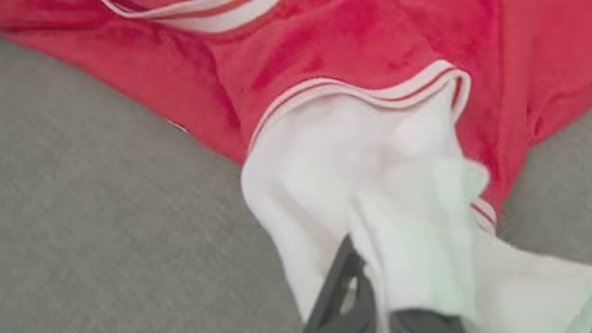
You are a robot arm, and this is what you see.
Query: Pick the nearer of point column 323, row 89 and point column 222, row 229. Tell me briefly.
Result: Point column 323, row 89, I think.
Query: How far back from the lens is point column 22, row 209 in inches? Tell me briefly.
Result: Around 9.6 inches.
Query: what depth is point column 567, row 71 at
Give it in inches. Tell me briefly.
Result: About 8.7 inches.
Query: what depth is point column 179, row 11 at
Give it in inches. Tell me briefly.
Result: About 9.7 inches.
